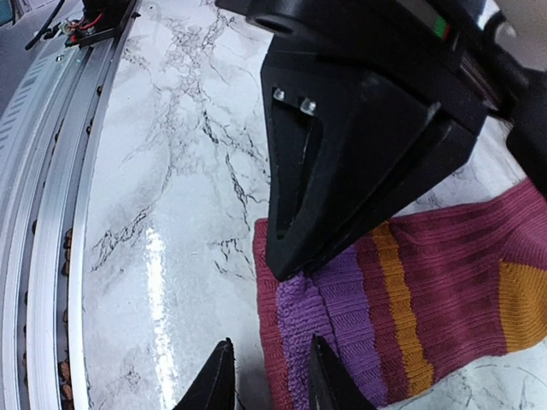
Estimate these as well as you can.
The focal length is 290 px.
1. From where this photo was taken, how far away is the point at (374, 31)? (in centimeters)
About 4.6 centimeters
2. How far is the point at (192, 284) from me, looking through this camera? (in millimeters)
About 121 millimeters
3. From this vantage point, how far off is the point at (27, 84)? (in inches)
About 8.3 inches
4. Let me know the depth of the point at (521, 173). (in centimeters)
About 15.7 centimeters
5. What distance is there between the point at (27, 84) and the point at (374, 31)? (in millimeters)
About 322 millimeters
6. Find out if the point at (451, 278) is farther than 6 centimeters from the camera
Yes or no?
Yes
